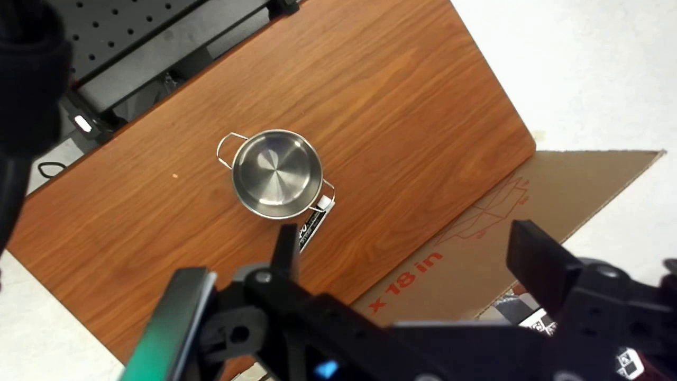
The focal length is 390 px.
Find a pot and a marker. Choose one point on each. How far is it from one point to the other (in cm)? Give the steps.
Pot: at (277, 172), depth ≈ 46.7 cm
Marker: at (313, 227), depth ≈ 48.0 cm
Gap in the image plane ≈ 8.0 cm
Depth gap = 48.0 - 46.7 = 1.3 cm
Total distance = sqrt(gap in the image plane^2 + depth gap^2) = sqrt(8.0^2 + 1.3^2) = 8.1 cm
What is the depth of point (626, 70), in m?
1.41
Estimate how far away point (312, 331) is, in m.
0.09
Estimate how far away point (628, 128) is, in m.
1.44
